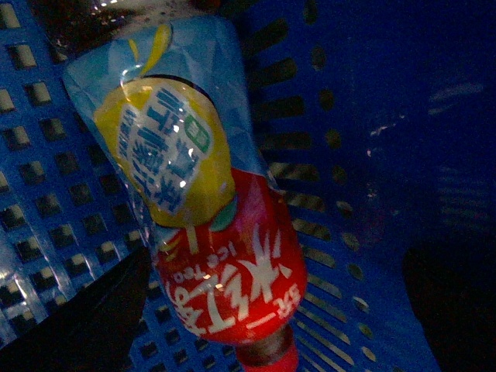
What offset, measured in the gripper's frame, separates the fingertips from the blue plastic basket seen at (47, 155) in inches? Answer: left 3.6, up 0.7 and forward 1.7
What lateral offset do the fingertips have to make up to be aligned with the drink seen at (224, 256) in inches? Answer: left 0.6
depth from camera for the drink seen at (224, 256)
Use inches. Answer: 4.3
